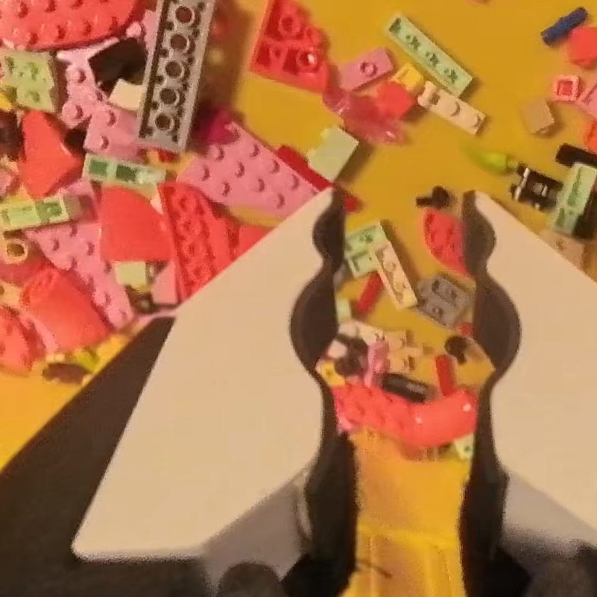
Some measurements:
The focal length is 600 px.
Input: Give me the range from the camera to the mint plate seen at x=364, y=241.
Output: 0.206 metres
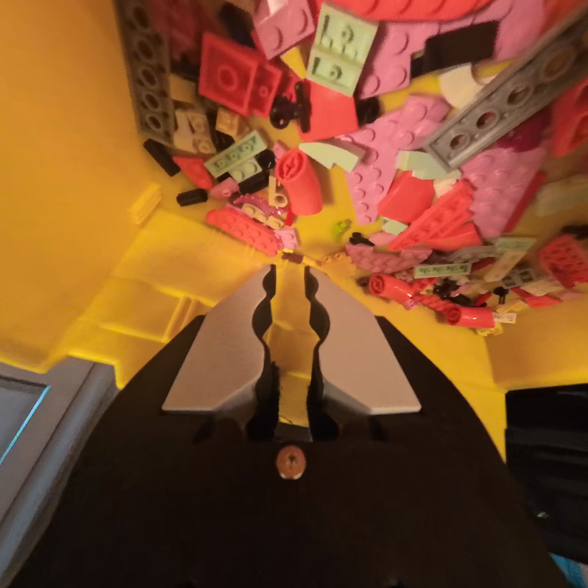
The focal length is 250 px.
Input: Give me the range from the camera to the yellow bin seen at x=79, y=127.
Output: 0.081 metres
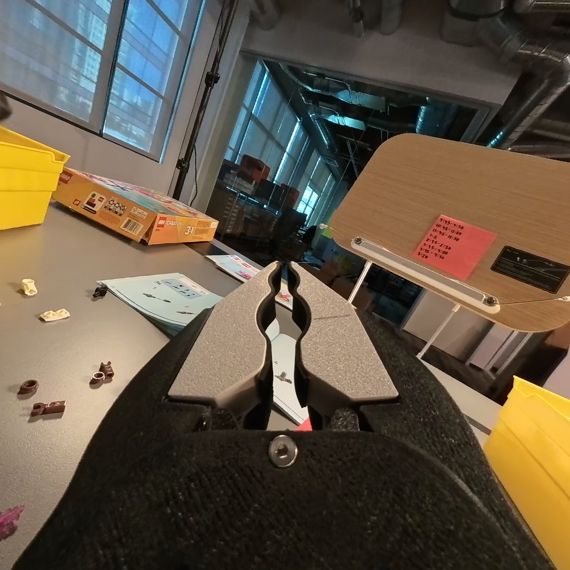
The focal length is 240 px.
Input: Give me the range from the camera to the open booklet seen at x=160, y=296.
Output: 0.298 metres
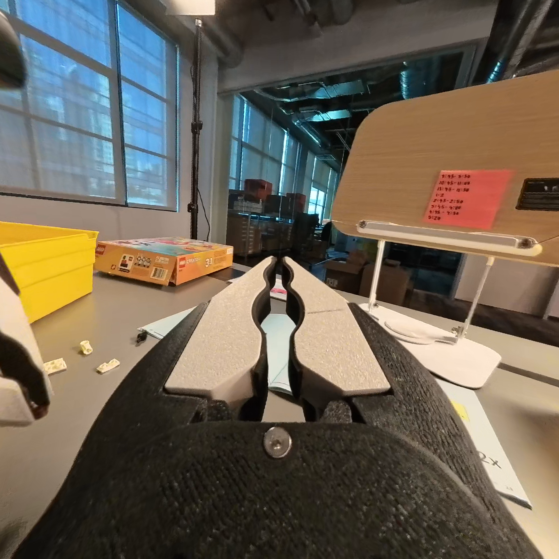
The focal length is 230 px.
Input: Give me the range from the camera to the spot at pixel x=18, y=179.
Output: 2.099 metres
